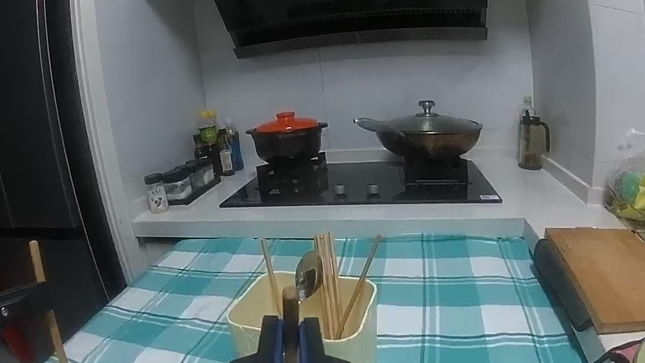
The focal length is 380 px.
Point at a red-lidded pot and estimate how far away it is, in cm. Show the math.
Location: (282, 139)
Edges: (252, 138), (321, 134)
Apparent span = √((321 - 252)² + (138 - 134)²) = 69 px
True span ≈ 20.2 cm
Depth = focal length · true span / apparent span = 380 · 20.2 / 69 = 111.2 cm
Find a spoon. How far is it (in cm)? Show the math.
Location: (309, 266)
Edges: (308, 252), (308, 297)
Apparent span = 297 - 252 = 45 px
True span ≈ 5.9 cm
Depth = focal length · true span / apparent span = 380 · 5.9 / 45 = 49.8 cm
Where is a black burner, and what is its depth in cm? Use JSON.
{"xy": [316, 180], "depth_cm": 109.8}
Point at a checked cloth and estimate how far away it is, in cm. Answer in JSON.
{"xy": [472, 337], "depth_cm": 48.9}
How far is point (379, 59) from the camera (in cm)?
119.3
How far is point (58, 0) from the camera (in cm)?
73.2
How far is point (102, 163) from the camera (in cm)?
89.9
